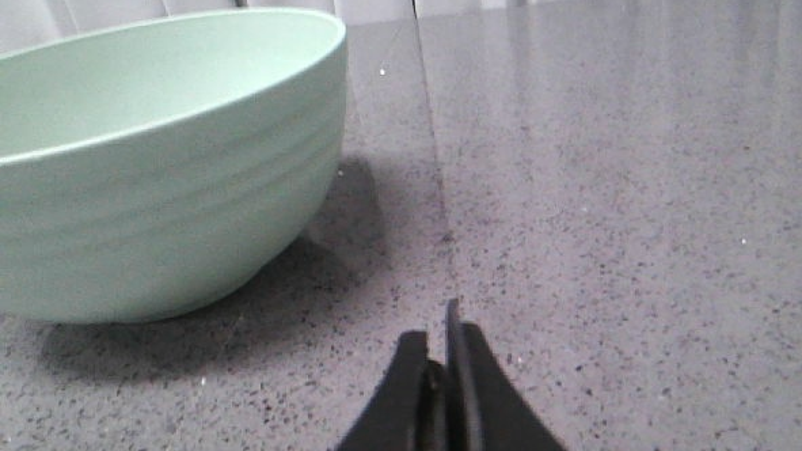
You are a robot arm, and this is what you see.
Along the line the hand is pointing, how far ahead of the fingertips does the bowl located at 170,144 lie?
It's 9.8 cm.
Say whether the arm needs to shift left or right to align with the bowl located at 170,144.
left
